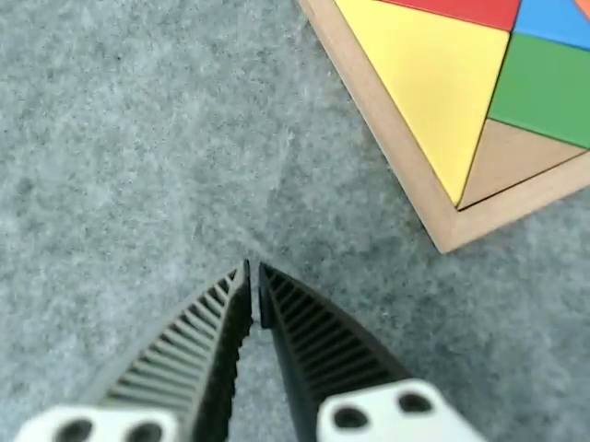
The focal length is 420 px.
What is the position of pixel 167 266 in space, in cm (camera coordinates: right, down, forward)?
(-4.7, 1.6, 15.5)

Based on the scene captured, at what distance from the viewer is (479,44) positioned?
0.152m

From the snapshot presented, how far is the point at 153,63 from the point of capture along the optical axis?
0.570ft

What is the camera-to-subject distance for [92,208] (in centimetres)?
16.3

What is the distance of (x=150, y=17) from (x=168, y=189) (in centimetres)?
7.8

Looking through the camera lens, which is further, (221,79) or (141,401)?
(221,79)

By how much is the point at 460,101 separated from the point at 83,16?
0.531ft

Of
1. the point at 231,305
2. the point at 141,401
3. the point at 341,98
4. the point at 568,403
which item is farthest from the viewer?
the point at 341,98

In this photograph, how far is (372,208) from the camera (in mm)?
153

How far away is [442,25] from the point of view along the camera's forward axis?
0.507 ft

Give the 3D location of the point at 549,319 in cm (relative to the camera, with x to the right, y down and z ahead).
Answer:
(8.6, 3.2, 14.0)

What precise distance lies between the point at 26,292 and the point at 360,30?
16.0cm

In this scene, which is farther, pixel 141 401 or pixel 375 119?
pixel 375 119

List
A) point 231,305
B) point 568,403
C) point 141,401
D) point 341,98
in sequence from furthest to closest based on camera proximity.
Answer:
point 341,98
point 568,403
point 231,305
point 141,401

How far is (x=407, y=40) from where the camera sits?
6.09 inches

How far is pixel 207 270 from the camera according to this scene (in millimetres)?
153

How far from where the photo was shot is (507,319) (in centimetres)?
14.1

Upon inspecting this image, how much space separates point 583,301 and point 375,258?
2.75 inches

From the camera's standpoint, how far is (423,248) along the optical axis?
0.148 meters

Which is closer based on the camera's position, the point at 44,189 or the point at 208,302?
the point at 208,302

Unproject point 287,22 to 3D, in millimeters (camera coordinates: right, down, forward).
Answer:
(-3, -82, 172)

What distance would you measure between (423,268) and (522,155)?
5.1 cm

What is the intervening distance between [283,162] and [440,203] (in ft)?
0.193
